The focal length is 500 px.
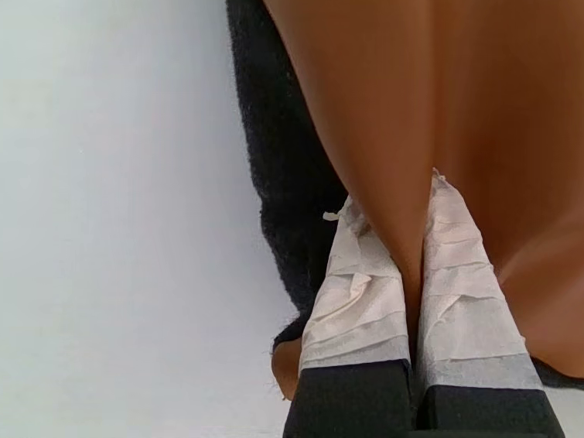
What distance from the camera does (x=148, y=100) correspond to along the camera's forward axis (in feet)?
0.640

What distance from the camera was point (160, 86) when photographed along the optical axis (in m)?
0.195

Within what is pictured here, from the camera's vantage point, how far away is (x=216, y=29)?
0.200 m

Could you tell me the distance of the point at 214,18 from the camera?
0.201 m

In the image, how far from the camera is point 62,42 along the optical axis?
0.191 meters

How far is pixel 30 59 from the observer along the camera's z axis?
0.190 meters

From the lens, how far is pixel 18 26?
0.615 feet

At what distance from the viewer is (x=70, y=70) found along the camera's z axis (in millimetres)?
192

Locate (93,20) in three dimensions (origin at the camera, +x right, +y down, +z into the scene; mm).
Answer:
(-72, -72, 193)

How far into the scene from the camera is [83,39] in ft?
0.630
